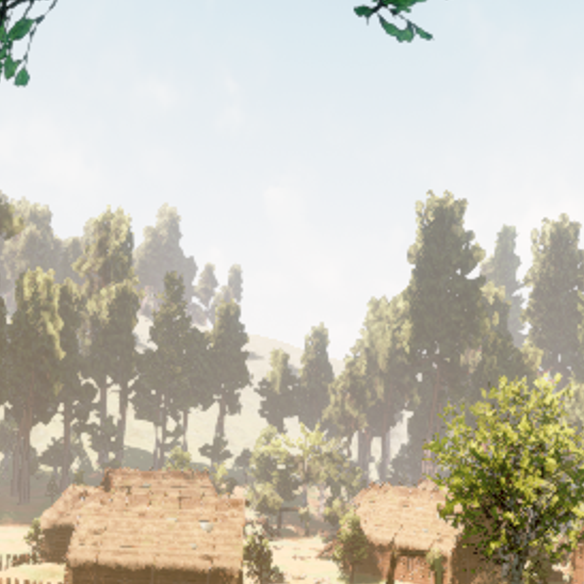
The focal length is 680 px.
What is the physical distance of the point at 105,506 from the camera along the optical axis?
160 ft

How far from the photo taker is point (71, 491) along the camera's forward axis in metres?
57.7

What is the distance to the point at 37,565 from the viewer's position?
51.5 meters

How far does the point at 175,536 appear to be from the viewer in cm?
4725

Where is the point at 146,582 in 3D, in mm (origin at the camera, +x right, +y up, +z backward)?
(-10428, -20783, -45113)

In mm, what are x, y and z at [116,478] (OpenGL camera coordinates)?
(-17917, -19185, -66192)

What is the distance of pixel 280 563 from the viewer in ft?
205

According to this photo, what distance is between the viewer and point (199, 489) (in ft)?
235

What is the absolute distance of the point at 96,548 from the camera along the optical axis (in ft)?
149

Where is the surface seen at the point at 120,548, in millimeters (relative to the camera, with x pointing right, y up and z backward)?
(-12299, -18451, -45664)

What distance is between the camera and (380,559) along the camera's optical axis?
5807 centimetres

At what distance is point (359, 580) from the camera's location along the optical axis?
5728 centimetres
